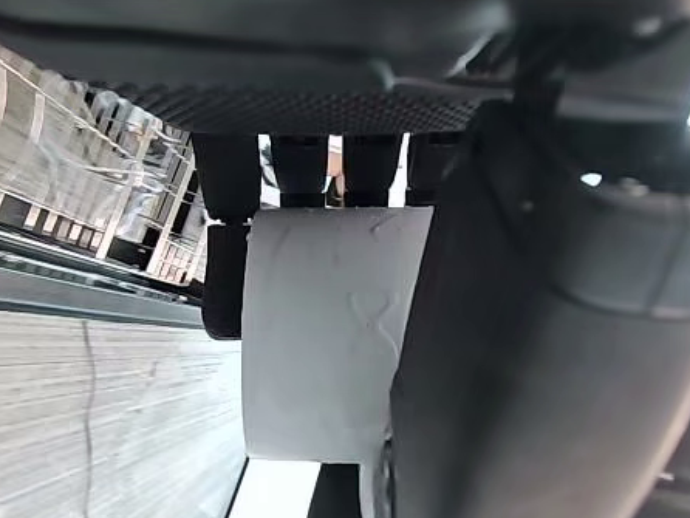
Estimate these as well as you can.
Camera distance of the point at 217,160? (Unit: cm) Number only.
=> 12.4
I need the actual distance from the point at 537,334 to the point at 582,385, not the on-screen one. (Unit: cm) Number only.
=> 0.7
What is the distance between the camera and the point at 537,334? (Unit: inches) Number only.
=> 1.8
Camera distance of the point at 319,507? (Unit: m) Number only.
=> 0.106
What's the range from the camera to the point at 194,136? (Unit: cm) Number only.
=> 12.0
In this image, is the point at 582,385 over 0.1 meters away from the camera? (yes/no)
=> no
